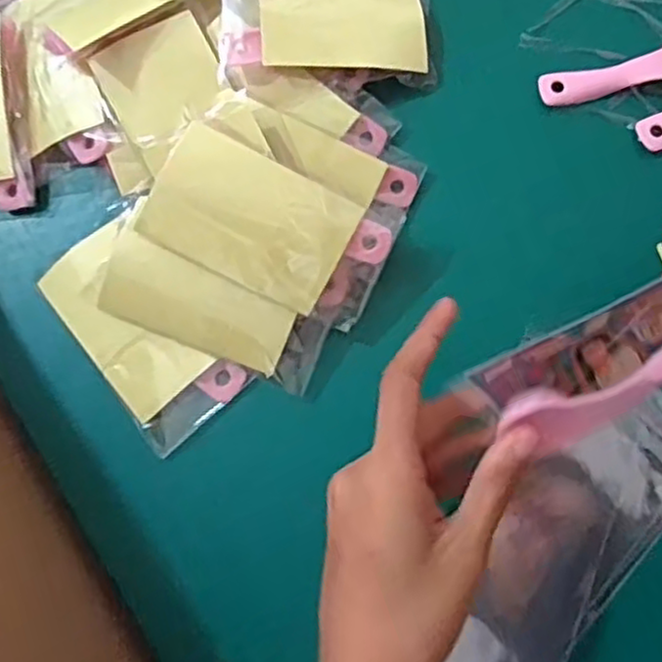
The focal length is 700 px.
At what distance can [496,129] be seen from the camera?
370 millimetres

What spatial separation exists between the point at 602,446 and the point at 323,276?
162 mm

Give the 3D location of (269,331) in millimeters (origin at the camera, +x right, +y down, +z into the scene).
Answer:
(-28, -2, 357)

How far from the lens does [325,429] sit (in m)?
0.370

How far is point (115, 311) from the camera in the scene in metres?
0.369

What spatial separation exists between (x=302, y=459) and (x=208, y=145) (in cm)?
15.9

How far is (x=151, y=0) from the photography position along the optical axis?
0.352 meters

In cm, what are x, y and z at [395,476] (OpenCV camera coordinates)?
(2.6, 5.1, 26.9)

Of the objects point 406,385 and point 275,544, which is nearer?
point 406,385

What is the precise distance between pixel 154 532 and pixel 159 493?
0.057 ft

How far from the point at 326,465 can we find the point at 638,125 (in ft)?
0.802

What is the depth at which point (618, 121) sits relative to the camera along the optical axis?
1.174 ft

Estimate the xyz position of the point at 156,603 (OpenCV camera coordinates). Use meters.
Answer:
(-0.076, 0.121, 0.373)

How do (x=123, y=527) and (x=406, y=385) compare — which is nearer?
(x=406, y=385)

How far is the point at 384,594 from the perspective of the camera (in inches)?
10.43

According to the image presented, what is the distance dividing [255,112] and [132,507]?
202 millimetres

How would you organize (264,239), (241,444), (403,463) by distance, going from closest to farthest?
(403,463)
(264,239)
(241,444)

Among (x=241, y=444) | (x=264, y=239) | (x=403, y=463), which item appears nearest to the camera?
(x=403, y=463)

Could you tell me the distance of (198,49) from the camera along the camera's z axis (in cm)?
35.6

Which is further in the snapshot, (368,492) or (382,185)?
(382,185)

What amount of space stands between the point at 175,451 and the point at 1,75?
0.717 ft

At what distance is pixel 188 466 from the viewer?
37.8cm

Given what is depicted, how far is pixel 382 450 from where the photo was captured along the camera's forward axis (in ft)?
0.895
